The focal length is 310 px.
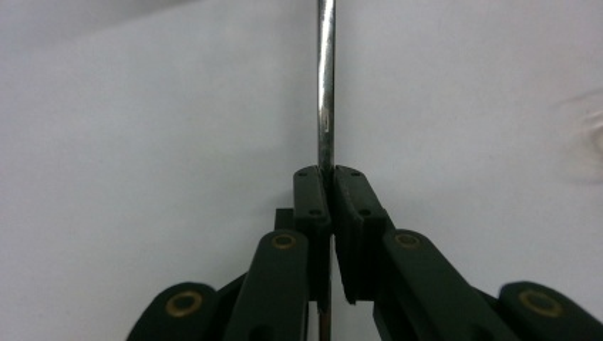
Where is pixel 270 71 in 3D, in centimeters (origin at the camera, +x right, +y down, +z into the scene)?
(-1.2, -3.9, 12.2)

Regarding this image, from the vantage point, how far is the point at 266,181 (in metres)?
0.122

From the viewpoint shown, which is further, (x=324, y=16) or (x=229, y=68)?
(x=229, y=68)

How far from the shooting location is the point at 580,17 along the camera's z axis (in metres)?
0.128

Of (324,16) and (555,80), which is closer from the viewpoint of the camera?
(324,16)

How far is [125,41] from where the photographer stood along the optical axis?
120 millimetres

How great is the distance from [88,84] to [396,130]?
0.401 feet

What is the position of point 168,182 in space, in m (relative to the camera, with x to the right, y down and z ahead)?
(-0.052, 0.005, 0.120)

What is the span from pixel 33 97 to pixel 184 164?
0.063 m

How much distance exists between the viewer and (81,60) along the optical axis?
0.119m

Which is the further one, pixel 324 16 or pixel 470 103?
pixel 470 103

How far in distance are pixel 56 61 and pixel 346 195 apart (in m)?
0.123

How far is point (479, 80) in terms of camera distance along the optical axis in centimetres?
12.6

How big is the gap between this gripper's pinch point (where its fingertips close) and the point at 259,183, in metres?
0.027

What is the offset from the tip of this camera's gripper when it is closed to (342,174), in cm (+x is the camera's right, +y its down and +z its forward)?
(0.3, -0.6, -1.7)

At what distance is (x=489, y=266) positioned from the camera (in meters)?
0.125

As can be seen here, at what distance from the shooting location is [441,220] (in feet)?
0.409

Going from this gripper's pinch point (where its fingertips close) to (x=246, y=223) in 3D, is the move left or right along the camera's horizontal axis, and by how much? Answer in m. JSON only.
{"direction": "left", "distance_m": 0.031}

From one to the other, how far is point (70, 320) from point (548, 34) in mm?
223

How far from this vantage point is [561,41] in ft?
0.419

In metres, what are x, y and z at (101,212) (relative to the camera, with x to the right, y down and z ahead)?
(-0.077, 0.016, 0.118)

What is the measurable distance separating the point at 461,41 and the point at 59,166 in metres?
0.168

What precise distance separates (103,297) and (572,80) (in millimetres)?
208

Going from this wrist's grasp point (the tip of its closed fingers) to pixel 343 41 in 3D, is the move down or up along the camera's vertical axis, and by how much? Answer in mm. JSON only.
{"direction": "up", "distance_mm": 59}

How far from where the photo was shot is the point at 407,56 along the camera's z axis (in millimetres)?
125
